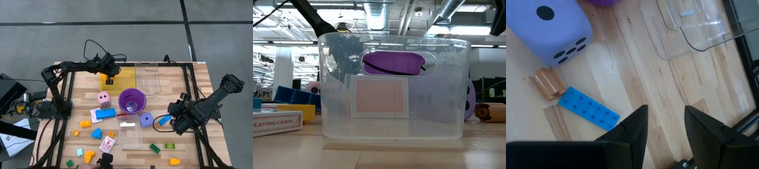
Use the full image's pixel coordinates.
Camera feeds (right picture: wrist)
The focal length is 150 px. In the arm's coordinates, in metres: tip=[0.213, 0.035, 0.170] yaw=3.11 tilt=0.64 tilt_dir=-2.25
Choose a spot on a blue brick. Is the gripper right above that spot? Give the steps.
Blue brick: at (589, 109)
Spot straight below the gripper: (615, 108)
Offset right in the image ≈ -0.046 m
Offset up in the image ≈ -0.001 m
Image right, in the arm's axes = (cos(yaw), sin(yaw)) = (cos(3.11), sin(3.11)) = (-1.000, 0.032)
Image up, in the arm's axes = (-sin(yaw), cos(yaw)) = (-0.032, -1.000)
Move = offset right · image right + offset up · image up = -0.046 · (-1.000, 0.032) + (-0.001) · (-0.032, -1.000) = (0.046, 0.000) m
Goal = tip + move = (0.213, 0.035) + (0.046, 0.000) = (0.259, 0.035) m
Distance to move = √(0.046² + 0.000²) = 0.046 m
Lined up (within 0.02 m)? 0.046 ≥ 0.02, so no
